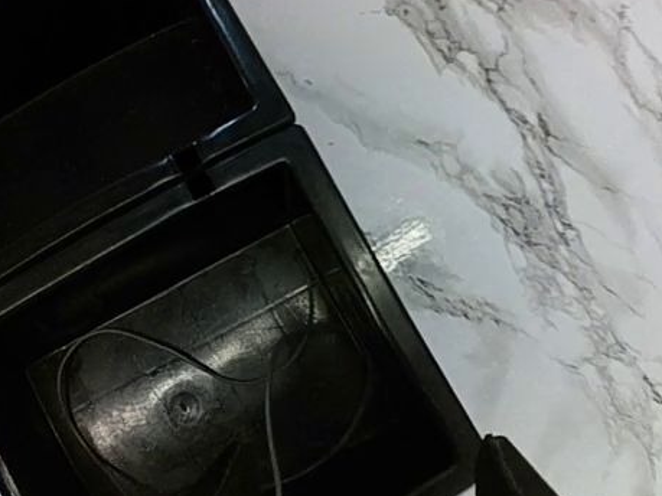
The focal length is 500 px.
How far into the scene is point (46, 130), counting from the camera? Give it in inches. Point (46, 130) sits about 8.6 in away.
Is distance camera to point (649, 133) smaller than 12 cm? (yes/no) no
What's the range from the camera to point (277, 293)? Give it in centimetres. It's roughly 21.1 cm from the lens.
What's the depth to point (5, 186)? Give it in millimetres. Around 211 mm.
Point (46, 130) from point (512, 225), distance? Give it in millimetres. They're about 235 mm apart.
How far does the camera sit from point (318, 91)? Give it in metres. About 0.232 m.
